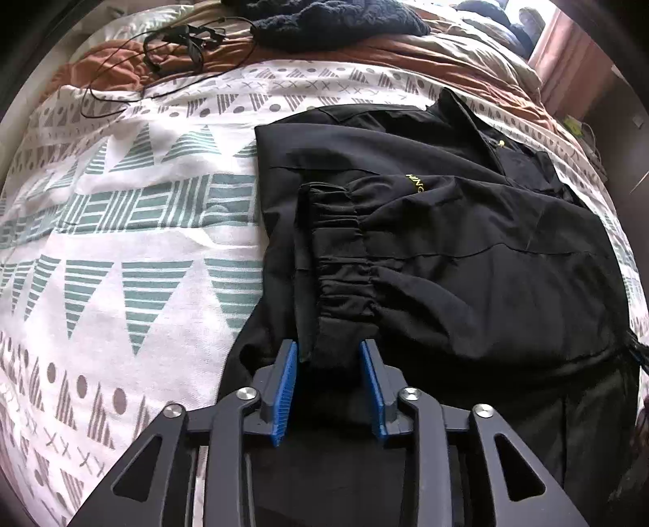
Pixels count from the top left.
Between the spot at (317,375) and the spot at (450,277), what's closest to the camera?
spot at (317,375)
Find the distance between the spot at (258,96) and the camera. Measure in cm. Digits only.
24.8
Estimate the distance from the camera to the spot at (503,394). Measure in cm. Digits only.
12.2
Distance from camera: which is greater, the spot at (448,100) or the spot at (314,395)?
spot at (448,100)
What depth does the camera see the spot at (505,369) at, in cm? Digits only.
12.0
